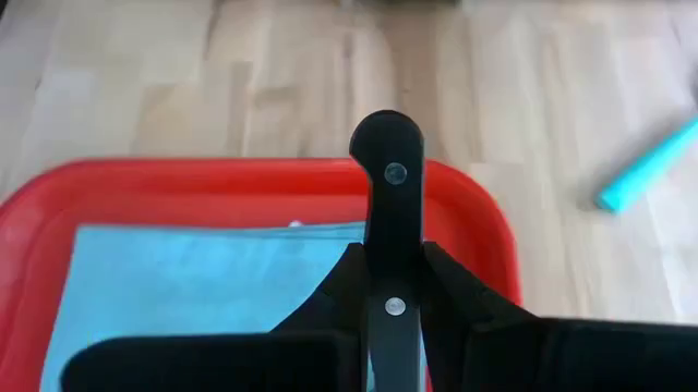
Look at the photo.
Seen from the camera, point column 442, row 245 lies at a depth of 25 centimetres.
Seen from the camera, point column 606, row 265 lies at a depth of 25 centimetres.
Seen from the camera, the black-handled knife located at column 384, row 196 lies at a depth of 9 centimetres.
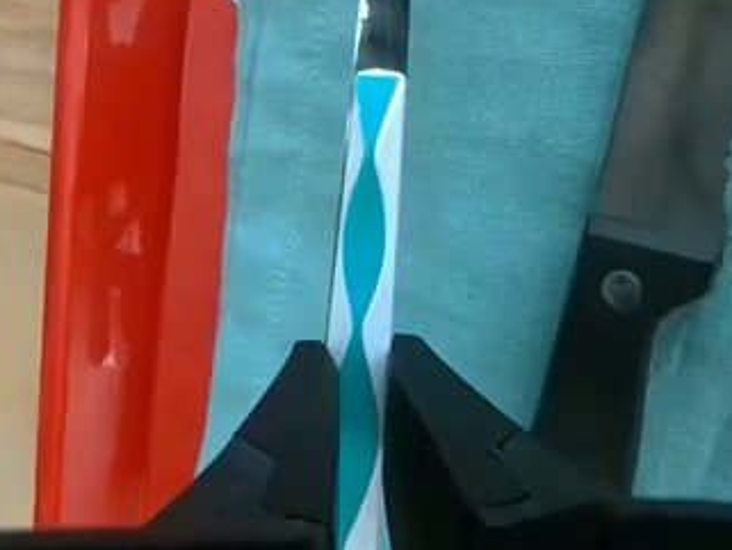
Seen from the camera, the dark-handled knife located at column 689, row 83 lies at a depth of 12 centimetres.
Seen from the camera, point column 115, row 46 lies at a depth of 16 centimetres.
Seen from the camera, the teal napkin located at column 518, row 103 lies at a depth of 13 centimetres.
